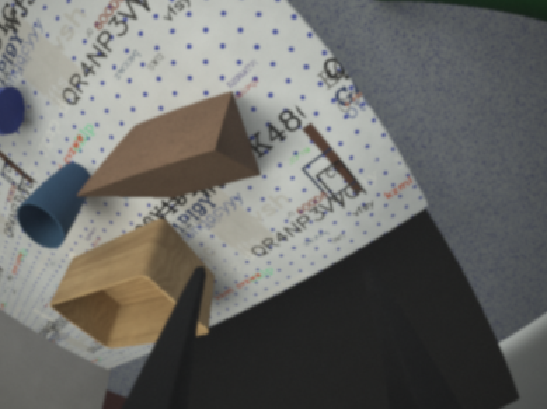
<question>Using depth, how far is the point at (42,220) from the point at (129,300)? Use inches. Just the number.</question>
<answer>10.0</answer>
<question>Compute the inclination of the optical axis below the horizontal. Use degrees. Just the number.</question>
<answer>53</answer>
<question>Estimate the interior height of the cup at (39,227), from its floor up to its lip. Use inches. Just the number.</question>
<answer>3.6</answer>
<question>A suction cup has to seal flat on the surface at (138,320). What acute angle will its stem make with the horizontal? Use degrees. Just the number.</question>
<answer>0</answer>
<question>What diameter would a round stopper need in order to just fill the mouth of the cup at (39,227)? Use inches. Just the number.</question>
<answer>2.5</answer>
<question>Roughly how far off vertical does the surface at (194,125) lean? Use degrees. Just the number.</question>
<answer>0</answer>
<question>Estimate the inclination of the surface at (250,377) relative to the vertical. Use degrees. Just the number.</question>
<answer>0</answer>
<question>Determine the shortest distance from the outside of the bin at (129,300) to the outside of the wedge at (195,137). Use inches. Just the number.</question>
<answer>1.5</answer>
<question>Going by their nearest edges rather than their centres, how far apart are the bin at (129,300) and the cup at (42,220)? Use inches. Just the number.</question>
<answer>2.9</answer>
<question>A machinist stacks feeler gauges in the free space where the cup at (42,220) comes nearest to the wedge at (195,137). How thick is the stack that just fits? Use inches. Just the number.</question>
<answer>3.4</answer>
